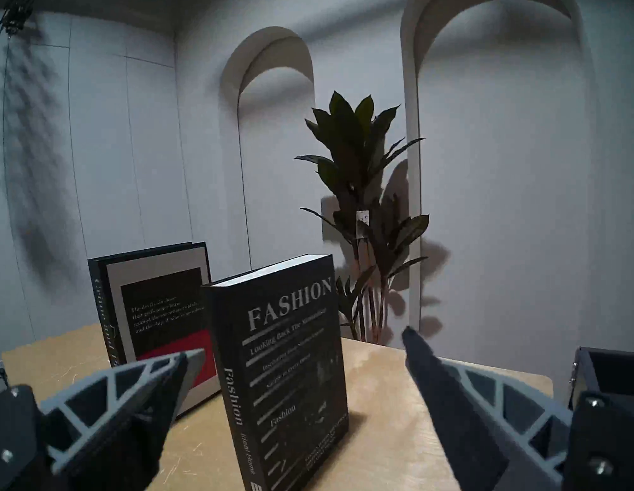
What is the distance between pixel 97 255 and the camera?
179.2 cm

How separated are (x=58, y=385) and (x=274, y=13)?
2.078 metres

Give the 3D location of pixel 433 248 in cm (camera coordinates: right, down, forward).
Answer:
(61.1, 1.0, 161.1)

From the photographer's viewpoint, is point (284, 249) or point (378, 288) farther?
point (284, 249)

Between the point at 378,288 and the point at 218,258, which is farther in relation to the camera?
the point at 218,258

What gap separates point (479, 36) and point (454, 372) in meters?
1.790

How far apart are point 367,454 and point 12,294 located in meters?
2.021

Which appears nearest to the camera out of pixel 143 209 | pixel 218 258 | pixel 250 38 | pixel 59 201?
pixel 59 201

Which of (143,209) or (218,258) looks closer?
(143,209)

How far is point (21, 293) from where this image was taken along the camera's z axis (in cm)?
141.7

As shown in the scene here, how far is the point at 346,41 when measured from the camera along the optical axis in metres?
1.514

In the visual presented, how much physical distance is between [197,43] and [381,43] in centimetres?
142.5

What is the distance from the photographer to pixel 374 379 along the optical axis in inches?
20.89

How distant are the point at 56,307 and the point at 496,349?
8.093 ft

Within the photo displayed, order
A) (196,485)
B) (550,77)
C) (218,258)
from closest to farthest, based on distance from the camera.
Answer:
(196,485)
(550,77)
(218,258)

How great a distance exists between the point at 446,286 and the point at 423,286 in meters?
0.122

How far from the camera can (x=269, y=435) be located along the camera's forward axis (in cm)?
27.2

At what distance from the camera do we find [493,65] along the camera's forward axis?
133.5 centimetres

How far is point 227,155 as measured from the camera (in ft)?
7.100

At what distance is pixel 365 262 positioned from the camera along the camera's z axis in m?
1.531

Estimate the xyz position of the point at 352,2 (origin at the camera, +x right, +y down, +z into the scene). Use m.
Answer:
(0.187, -1.237, 1.464)

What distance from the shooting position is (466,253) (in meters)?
1.521

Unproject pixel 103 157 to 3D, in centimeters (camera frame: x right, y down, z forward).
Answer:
(-135.6, -58.1, 181.5)
